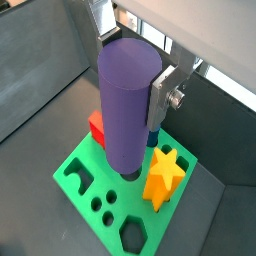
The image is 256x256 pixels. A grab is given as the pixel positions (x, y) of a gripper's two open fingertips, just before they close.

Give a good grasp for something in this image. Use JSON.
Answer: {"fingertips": [[144, 159], [183, 192]]}

